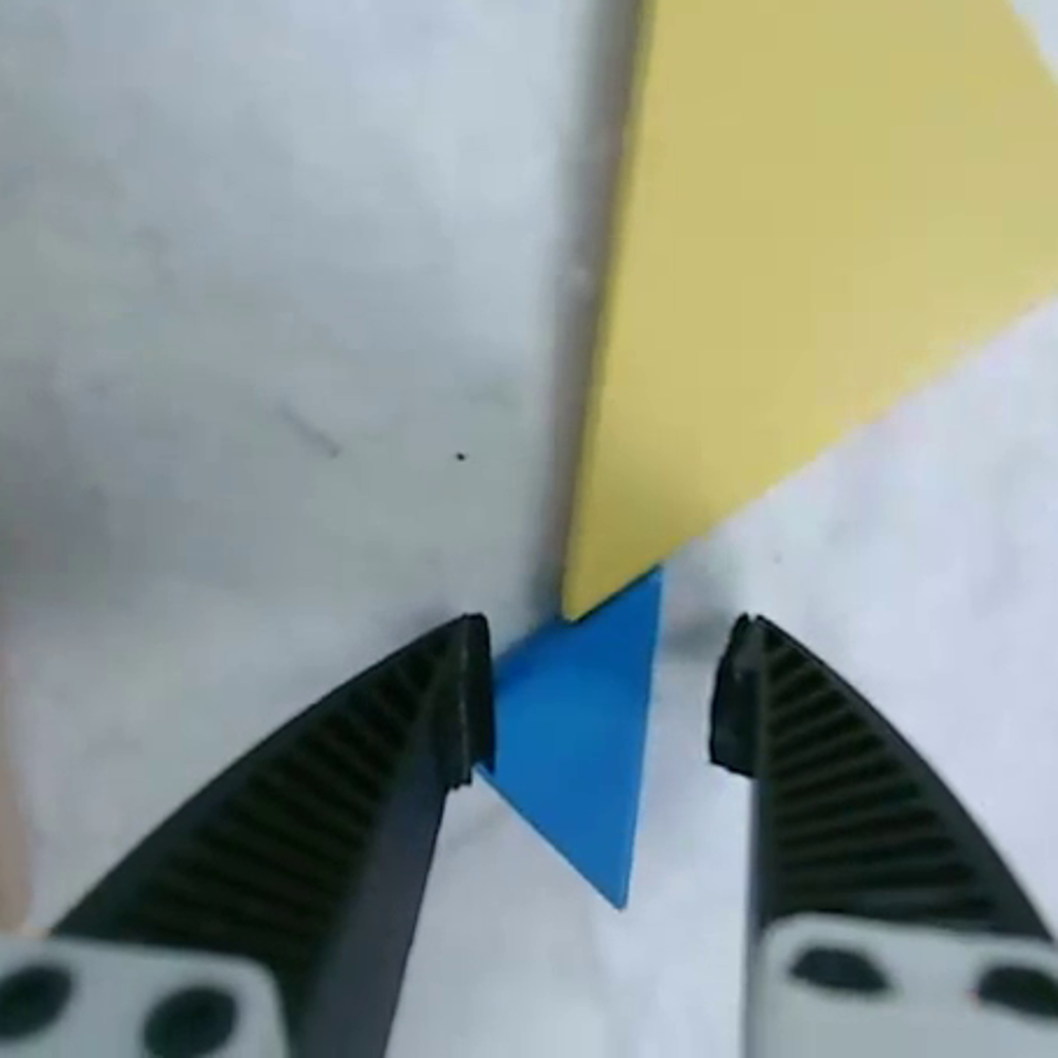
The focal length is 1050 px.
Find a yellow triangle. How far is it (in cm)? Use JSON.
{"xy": [823, 245], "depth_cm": 9.6}
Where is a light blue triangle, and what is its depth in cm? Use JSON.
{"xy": [579, 732], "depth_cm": 11.7}
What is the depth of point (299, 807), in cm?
9.4
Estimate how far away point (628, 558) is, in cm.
10.9
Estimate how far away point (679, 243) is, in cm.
9.6
